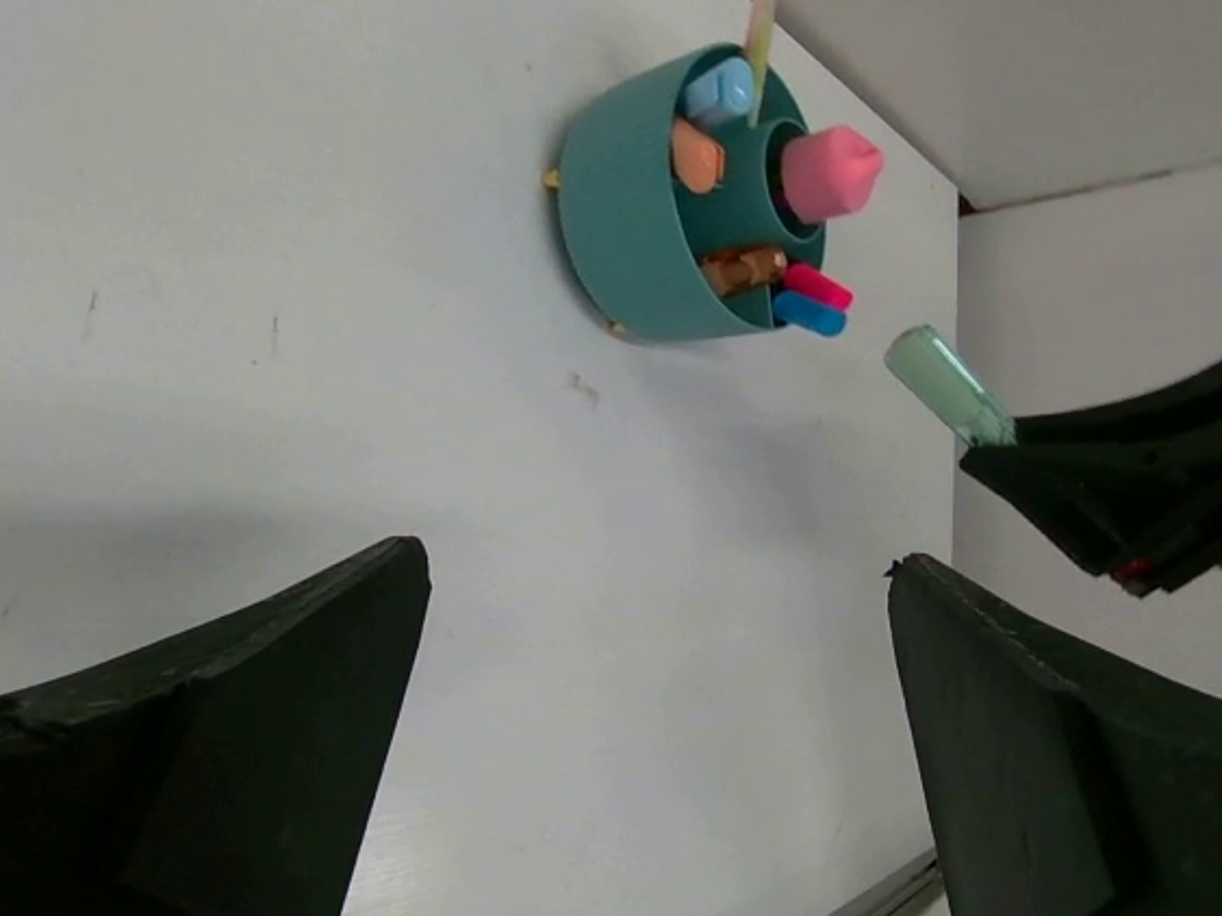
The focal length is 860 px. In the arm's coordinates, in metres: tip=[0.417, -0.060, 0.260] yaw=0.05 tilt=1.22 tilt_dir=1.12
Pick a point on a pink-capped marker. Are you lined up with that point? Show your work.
Pink-capped marker: at (806, 281)
Going straight down, the gripper lands at: (126, 548)
Error right in the image ≈ 0.288 m
Error up in the image ≈ 0.148 m
Image right, in the arm's axes = (cos(yaw), sin(yaw)) = (cos(0.05), sin(0.05)) = (0.999, 0.050)
Image up, in the arm's axes = (-sin(yaw), cos(yaw)) = (-0.050, 0.999)
Move = error right × image right + error up × image up = 0.288 × (0.999, 0.050) + 0.148 × (-0.050, 0.999) = (0.280, 0.162) m
New position = tip + move = (0.417, -0.060) + (0.280, 0.162) = (0.697, 0.102) m
Distance to move = √(0.280² + 0.162²) = 0.323 m
Lined up (within 0.02 m)? 0.323 ≥ 0.02, so no
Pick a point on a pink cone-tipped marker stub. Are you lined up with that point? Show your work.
Pink cone-tipped marker stub: at (830, 168)
Going straight down, the gripper lands at: (126, 548)
Error right in the image ≈ 0.232 m
Error up in the image ≈ 0.181 m
Image right, in the arm's axes = (cos(yaw), sin(yaw)) = (cos(0.05), sin(0.05)) = (0.999, 0.050)
Image up, in the arm's axes = (-sin(yaw), cos(yaw)) = (-0.050, 0.999)
Move = error right × image right + error up × image up = 0.232 × (0.999, 0.050) + 0.181 × (-0.050, 0.999) = (0.223, 0.192) m
New position = tip + move = (0.417, -0.060) + (0.223, 0.192) = (0.640, 0.132) m
Distance to move = √(0.223² + 0.192²) = 0.294 m
Lined up (within 0.02 m)? 0.294 ≥ 0.02, so no
